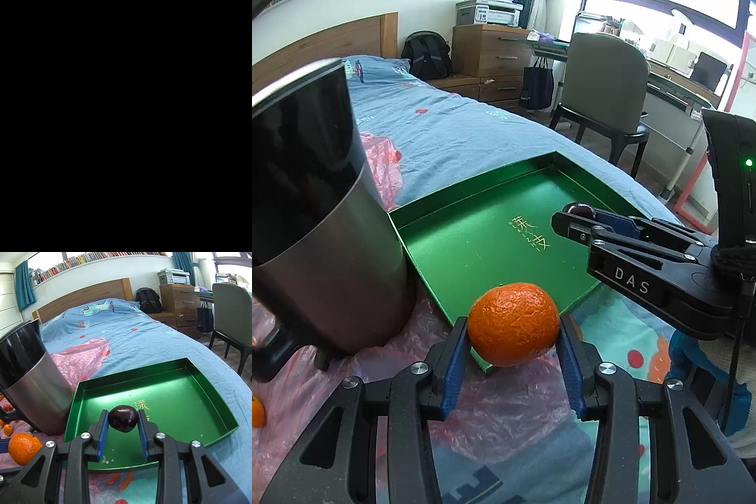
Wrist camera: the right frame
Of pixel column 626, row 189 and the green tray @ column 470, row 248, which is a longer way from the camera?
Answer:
Pixel column 626, row 189
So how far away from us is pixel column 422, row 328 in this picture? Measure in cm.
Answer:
Approx. 21.7 centimetres
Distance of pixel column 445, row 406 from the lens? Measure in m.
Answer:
Approx. 0.066 metres
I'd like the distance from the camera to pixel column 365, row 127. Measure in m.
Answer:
Approx. 0.520 metres
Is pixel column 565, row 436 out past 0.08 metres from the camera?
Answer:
Yes
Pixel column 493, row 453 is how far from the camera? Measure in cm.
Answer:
Approx. 14.7 centimetres
